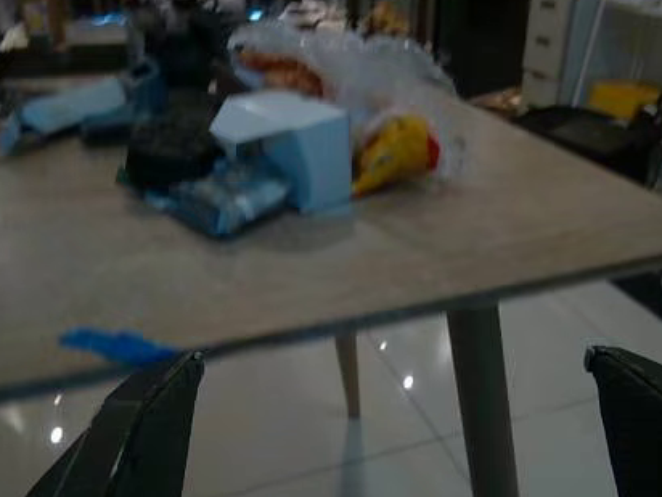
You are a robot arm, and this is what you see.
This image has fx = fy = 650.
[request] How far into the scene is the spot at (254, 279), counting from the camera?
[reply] Roughly 388 mm.
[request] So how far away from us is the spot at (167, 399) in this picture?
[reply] Roughly 92 mm.
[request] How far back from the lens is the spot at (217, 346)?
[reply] Roughly 329 mm.
